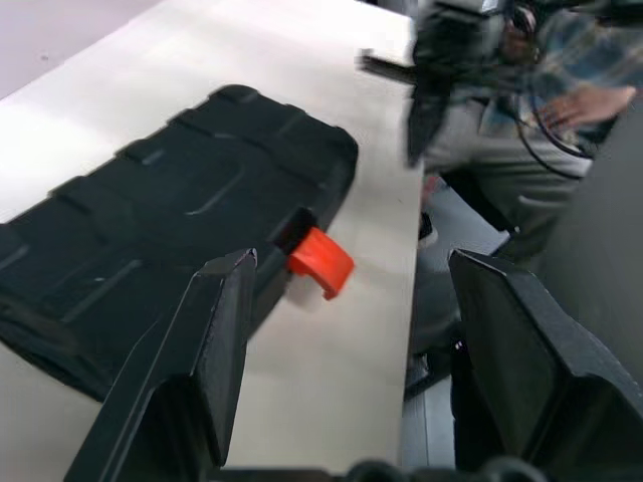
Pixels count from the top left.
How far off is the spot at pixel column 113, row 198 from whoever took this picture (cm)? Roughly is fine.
22 cm.
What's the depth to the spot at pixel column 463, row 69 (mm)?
274 mm.
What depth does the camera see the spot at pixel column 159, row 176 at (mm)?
243 mm.
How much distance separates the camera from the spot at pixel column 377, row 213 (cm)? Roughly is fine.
34 cm.
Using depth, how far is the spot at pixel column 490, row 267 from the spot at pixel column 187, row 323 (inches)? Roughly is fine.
2 in.
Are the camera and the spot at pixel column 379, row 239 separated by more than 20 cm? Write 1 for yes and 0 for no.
1
